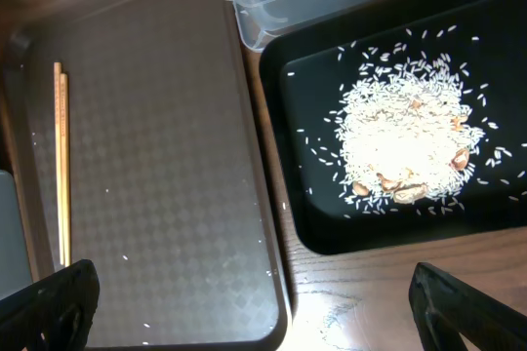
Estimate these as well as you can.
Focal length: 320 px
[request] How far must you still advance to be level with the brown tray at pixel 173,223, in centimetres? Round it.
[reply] Around 21 centimetres to go.
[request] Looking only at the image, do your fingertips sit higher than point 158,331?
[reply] Yes.
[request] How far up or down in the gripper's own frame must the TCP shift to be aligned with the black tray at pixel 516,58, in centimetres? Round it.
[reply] Shift 5 centimetres up.
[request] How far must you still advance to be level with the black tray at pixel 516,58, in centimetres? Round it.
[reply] Around 19 centimetres to go.
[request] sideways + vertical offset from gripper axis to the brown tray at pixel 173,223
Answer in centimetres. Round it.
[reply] Move 8 centimetres to the left and 12 centimetres down.
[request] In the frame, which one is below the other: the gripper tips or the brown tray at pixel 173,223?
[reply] The gripper tips appear below the brown tray at pixel 173,223 in the frame.
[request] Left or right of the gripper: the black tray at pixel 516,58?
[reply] The black tray at pixel 516,58? right.
